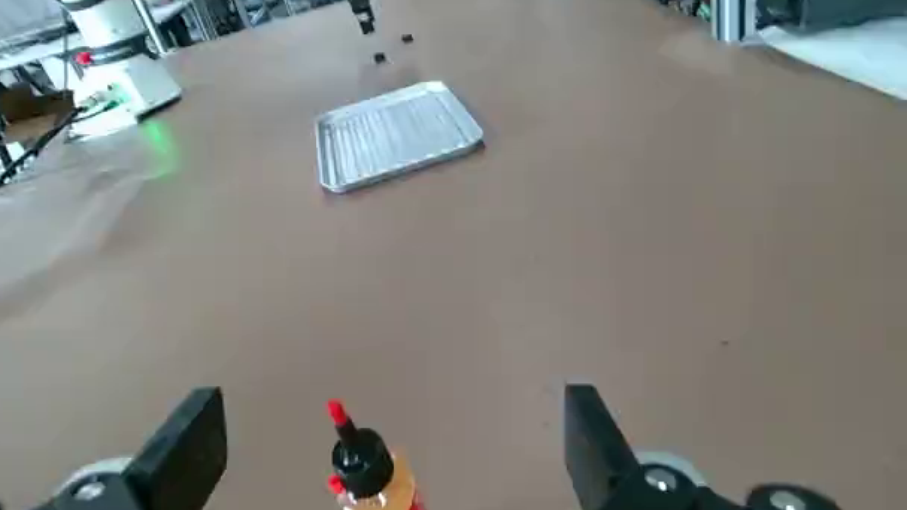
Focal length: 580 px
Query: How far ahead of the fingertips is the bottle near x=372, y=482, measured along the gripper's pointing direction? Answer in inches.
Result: 2.6 inches
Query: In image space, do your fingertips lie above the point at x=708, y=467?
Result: yes
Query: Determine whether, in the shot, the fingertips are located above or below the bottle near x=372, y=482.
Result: above
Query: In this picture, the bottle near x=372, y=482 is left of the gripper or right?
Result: left
